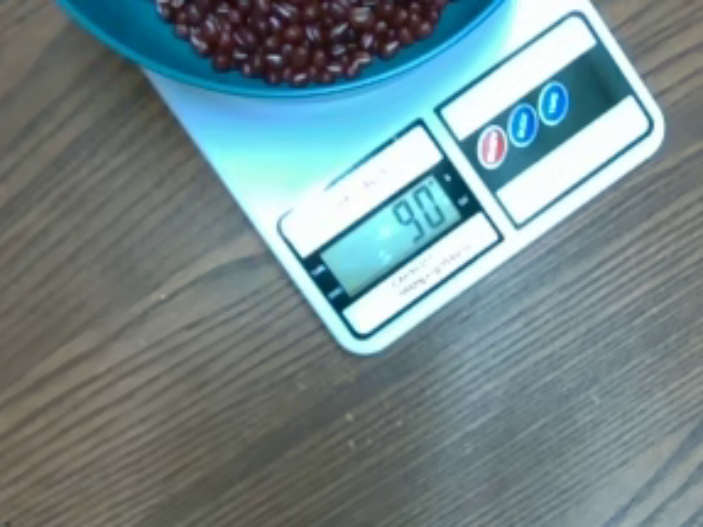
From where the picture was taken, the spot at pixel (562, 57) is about 30.0 centimetres away.
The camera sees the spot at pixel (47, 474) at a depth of 31.8 centimetres.
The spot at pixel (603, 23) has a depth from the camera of 30.2 centimetres.
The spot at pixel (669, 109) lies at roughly 31.7 centimetres from the camera.
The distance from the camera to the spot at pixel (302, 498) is 31.3 centimetres.
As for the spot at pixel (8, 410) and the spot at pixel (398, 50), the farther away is the spot at pixel (8, 410).
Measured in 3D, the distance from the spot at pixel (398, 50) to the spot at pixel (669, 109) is 12.0 centimetres.
